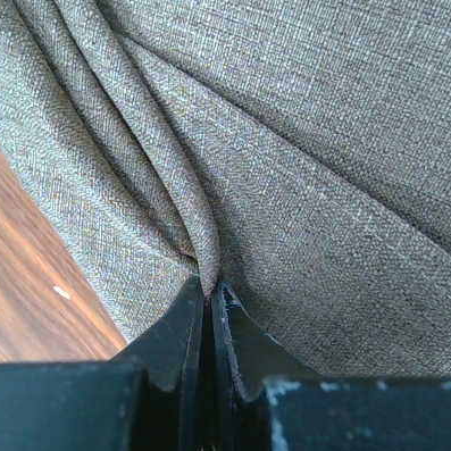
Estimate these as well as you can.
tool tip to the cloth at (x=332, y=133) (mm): 64
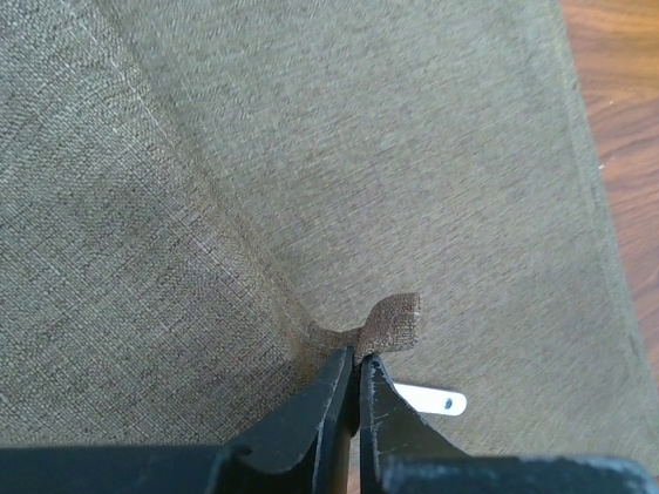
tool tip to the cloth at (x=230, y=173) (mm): 84
